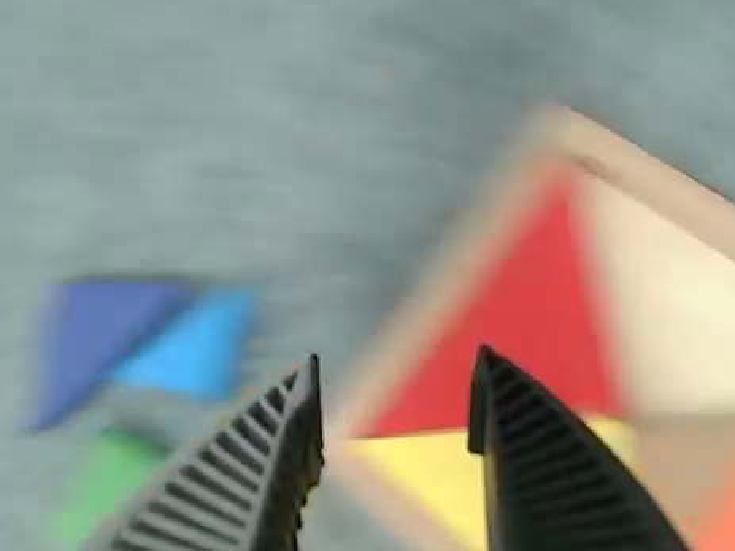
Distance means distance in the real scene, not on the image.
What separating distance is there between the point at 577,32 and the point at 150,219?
0.473ft

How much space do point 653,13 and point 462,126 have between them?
0.063 m

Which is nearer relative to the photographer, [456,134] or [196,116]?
[456,134]

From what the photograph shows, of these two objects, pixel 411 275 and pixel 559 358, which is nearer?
pixel 559 358

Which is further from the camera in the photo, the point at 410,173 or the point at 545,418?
the point at 410,173

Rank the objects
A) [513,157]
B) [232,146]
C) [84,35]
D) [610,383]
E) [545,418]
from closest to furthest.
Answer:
[545,418]
[610,383]
[513,157]
[232,146]
[84,35]

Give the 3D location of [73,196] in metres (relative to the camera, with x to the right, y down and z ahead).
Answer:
(-0.098, -0.026, 0.244)

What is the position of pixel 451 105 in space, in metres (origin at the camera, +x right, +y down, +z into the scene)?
(0.025, -0.051, 0.216)

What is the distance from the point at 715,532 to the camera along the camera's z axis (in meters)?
0.164

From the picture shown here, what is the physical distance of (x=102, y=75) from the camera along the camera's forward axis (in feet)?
0.831

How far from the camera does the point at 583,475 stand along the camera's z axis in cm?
9.3

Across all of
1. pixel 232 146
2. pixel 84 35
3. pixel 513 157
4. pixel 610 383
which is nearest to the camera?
pixel 610 383

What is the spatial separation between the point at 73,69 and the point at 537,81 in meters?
0.160

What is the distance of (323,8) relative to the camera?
236 mm

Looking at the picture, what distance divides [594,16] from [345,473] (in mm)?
149

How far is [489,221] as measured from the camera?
0.640 ft

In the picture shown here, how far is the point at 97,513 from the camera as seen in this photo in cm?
21.3

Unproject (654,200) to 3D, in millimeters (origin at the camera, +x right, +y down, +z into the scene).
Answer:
(76, -20, 188)

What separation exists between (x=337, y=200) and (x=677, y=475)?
12.0 cm

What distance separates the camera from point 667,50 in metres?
0.202

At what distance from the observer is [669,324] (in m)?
0.184

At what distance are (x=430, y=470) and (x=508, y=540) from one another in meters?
0.101

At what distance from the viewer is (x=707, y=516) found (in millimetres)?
166
